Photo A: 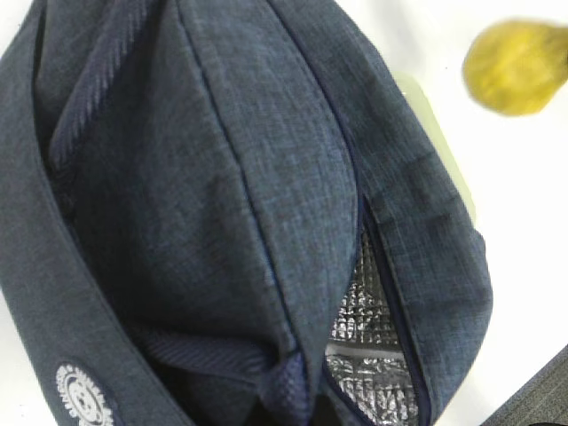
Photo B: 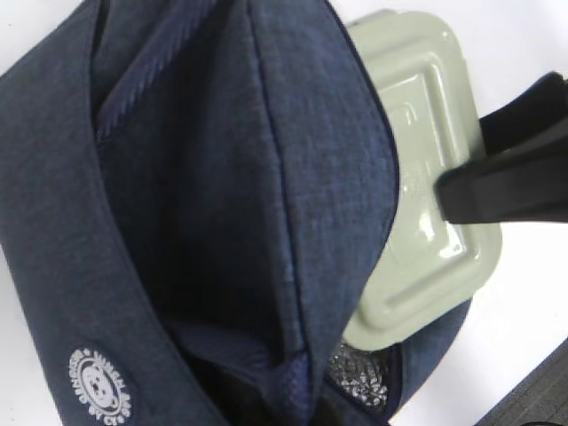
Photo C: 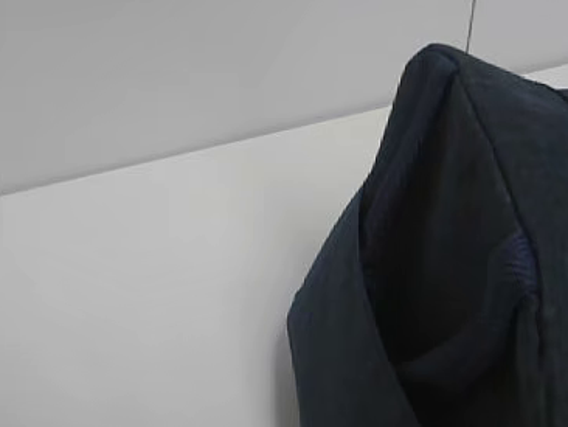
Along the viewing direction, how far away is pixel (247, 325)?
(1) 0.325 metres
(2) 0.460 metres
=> 2
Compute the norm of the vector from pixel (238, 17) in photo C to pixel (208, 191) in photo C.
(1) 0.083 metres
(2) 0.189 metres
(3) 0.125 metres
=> 3
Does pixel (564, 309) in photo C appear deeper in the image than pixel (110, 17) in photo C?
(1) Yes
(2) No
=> 2
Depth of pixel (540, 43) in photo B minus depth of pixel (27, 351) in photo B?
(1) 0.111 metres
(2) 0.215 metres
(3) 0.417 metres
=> 2
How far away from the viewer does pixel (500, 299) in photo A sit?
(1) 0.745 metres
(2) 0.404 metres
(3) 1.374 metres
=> 2
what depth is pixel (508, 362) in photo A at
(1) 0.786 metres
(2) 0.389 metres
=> 2
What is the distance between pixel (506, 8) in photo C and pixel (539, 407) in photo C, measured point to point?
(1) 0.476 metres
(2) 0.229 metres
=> 1
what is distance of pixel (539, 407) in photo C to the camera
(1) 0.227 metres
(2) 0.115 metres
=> 1
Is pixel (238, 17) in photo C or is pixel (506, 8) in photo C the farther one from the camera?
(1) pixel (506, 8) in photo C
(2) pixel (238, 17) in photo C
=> 1
